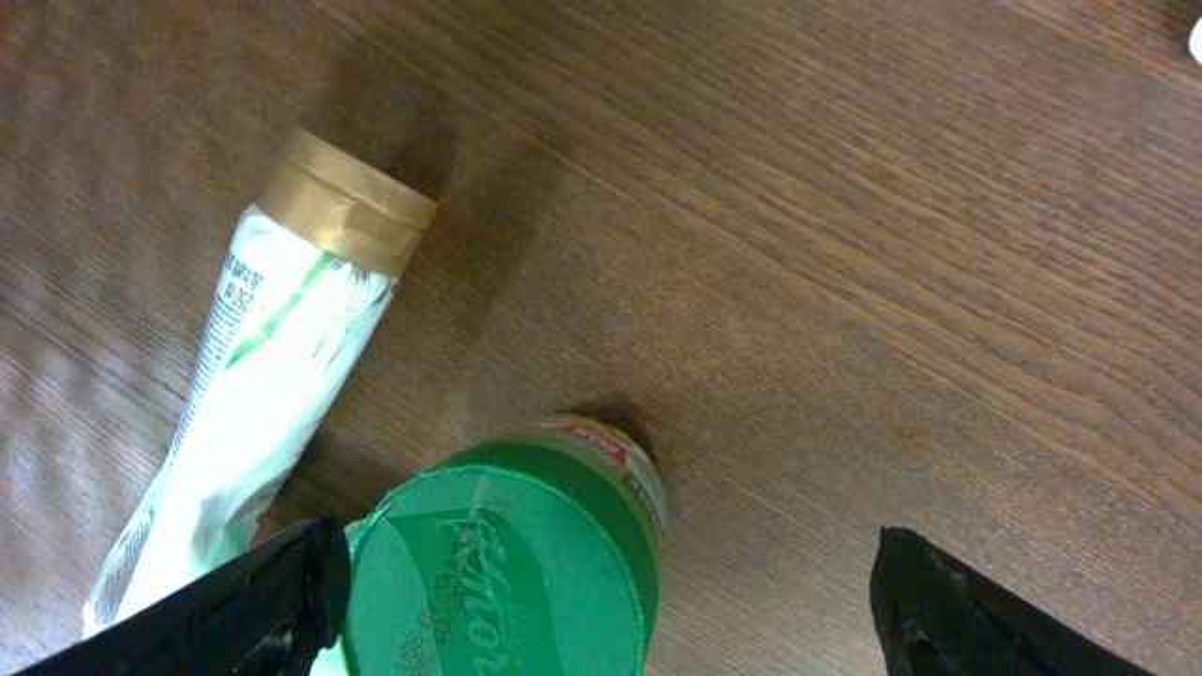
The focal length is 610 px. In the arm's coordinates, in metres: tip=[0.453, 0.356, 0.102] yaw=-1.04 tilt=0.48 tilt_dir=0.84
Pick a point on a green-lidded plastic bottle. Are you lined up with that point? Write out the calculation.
Green-lidded plastic bottle: at (508, 547)
Going straight down, the gripper lands at: (641, 464)
Error right in the image ≈ -0.017 m
Error up in the image ≈ -0.002 m
Image right, in the arm's axes = (cos(yaw), sin(yaw)) = (cos(-1.04), sin(-1.04)) = (0.506, -0.862)
Image up, in the arm's axes = (-sin(yaw), cos(yaw)) = (0.862, 0.506)
Move = error right × image right + error up × image up = -0.017 × (0.506, -0.862) + (-0.002) × (0.862, 0.506) = (-0.010, 0.014) m
New position = tip + move = (0.453, 0.356) + (-0.010, 0.014) = (0.443, 0.370) m
Length of the move = √((-0.010)² + 0.014²) = 0.017 m
Lined up (within 0.02 m)? 0.017 < 0.02, so yes
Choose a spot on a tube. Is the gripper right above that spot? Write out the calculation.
Tube: at (331, 226)
Going straight down, the gripper lands at: (641, 464)
Error right in the image ≈ -0.083 m
Error up in the image ≈ 0.066 m
Image right, in the arm's axes = (cos(yaw), sin(yaw)) = (cos(-1.04), sin(-1.04)) = (0.506, -0.862)
Image up, in the arm's axes = (-sin(yaw), cos(yaw)) = (0.862, 0.506)
Move = error right × image right + error up × image up = -0.083 × (0.506, -0.862) + 0.066 × (0.862, 0.506) = (0.015, 0.105) m
New position = tip + move = (0.453, 0.356) + (0.015, 0.105) = (0.468, 0.461) m
Length of the move = √(0.015² + 0.105²) = 0.106 m
Lined up (within 0.02 m)? 0.106 ≥ 0.02, so no
